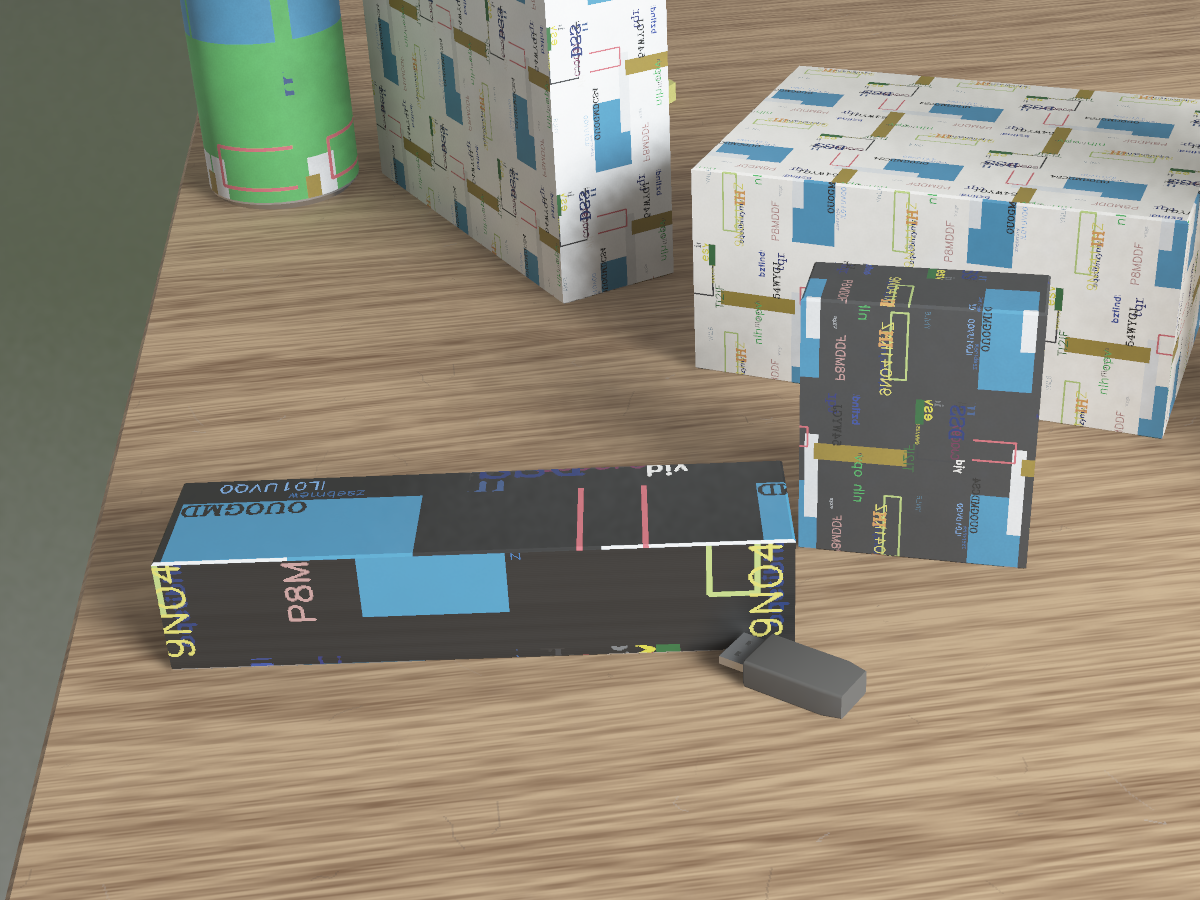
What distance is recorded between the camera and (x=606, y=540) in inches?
20.70

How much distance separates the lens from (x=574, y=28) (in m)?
0.709

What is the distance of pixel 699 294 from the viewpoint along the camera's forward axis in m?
0.688

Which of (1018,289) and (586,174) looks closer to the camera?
(1018,289)

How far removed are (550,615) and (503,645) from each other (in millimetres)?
18

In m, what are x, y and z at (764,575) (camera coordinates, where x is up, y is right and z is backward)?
(-0.037, 0.048, -0.527)

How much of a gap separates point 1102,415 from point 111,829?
0.368 meters

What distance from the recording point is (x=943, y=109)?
70.6 cm

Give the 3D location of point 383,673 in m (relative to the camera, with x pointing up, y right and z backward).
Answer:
(-0.067, -0.065, -0.539)

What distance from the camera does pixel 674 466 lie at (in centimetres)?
56.1

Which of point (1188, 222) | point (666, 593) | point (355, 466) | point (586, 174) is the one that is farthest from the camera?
point (586, 174)

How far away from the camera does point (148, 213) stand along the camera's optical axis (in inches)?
106.69

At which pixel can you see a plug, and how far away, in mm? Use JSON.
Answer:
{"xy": [797, 674], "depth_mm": 514}

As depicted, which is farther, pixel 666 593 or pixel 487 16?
pixel 487 16

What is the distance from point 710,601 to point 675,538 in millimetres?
23

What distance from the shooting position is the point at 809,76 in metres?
0.749

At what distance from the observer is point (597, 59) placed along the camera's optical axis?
720 mm

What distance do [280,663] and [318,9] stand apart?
40.0cm
